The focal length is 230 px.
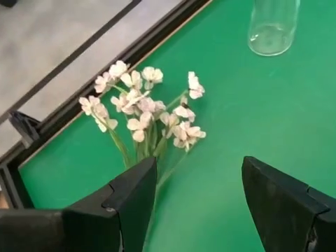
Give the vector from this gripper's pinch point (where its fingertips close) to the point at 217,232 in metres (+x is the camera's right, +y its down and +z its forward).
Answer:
(0.042, 0.098, 0.138)

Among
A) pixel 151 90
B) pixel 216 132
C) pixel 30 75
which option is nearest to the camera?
pixel 216 132

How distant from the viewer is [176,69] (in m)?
0.35

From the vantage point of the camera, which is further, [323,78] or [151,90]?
[151,90]

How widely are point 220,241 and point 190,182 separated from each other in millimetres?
72

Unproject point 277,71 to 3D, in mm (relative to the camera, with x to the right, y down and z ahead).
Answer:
(147, -74, 300)

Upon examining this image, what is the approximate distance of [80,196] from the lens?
1.063ft

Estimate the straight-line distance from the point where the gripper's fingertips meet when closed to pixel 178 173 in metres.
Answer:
0.18

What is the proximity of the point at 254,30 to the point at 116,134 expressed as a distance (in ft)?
0.82

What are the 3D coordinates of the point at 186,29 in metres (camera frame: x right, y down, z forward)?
(0.031, -0.157, 0.371)

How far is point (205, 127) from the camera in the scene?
29.7cm

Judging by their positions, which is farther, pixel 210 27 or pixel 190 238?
pixel 210 27

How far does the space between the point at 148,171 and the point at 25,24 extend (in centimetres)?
248.0

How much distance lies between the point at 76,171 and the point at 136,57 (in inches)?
8.20

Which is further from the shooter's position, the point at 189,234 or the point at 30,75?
the point at 30,75

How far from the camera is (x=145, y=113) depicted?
29.7 centimetres

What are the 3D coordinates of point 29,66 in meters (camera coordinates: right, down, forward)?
(-1.070, -0.464, 1.770)

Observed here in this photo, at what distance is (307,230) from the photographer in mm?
54

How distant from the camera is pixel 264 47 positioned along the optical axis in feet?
0.99

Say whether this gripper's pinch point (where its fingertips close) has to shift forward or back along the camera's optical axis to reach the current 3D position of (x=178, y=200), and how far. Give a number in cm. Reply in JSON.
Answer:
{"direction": "forward", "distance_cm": 16.2}

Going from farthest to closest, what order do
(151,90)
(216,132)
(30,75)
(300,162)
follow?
(30,75) → (151,90) → (216,132) → (300,162)

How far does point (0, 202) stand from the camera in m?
0.36

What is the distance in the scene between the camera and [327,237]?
1.86 inches

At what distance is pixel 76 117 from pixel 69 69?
4.543 ft

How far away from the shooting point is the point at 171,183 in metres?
0.28

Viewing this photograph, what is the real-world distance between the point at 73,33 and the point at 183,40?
1.74m

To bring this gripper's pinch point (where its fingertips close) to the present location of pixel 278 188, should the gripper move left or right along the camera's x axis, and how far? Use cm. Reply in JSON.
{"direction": "right", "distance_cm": 2.3}
